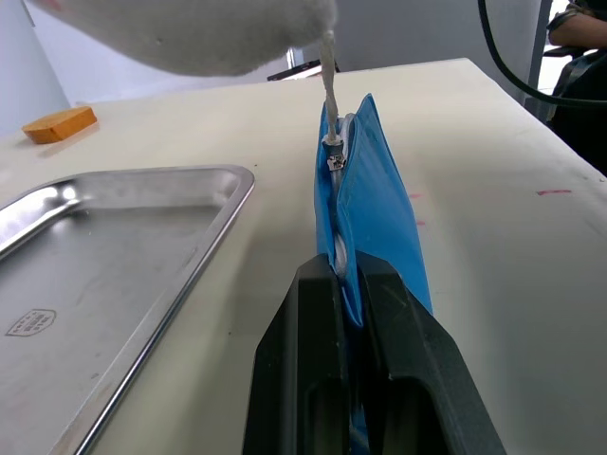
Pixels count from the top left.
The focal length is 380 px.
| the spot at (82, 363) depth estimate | 177 millimetres |
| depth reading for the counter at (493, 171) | 266 millimetres |
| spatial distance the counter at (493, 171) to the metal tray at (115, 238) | 285 millimetres |
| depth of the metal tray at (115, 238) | 280 millimetres |
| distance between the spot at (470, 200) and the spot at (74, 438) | 234 millimetres |
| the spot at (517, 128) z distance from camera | 325 millimetres |
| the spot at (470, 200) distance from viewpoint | 237 millimetres |
